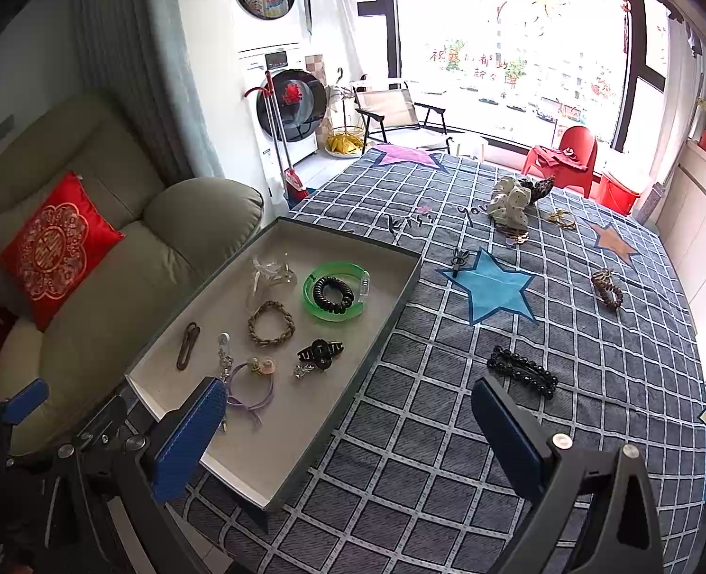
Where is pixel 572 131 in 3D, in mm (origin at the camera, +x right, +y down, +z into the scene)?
(1382, -994, 1246)

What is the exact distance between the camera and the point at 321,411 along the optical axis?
0.787 feet

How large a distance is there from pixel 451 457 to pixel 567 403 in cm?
13.7

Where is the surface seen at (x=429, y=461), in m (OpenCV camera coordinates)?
(0.064, 0.143, 0.203)

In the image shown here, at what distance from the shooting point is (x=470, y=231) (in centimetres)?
40.6

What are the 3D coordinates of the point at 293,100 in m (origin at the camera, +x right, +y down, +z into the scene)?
(-0.361, -1.152, 1.510)

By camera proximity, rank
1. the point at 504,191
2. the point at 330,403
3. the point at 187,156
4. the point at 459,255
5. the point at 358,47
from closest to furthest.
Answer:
the point at 330,403
the point at 459,255
the point at 504,191
the point at 187,156
the point at 358,47

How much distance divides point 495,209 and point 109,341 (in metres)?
0.778

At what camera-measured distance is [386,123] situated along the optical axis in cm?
157.4

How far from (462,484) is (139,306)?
63.5 centimetres

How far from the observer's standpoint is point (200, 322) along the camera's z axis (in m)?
0.313

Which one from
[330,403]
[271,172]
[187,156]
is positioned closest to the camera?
[330,403]

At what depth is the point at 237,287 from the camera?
0.350 metres

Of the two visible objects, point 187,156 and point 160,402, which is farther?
point 187,156

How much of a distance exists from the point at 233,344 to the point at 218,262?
360 mm

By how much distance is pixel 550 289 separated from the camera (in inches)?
12.59

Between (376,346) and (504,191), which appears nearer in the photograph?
(376,346)

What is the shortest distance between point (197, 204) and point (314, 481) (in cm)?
66.3

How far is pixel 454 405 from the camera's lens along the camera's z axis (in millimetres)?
236

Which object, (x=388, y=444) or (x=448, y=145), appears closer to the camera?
(x=388, y=444)

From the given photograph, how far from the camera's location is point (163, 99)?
649 millimetres

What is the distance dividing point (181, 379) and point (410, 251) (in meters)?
0.293

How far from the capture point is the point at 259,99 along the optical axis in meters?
1.335
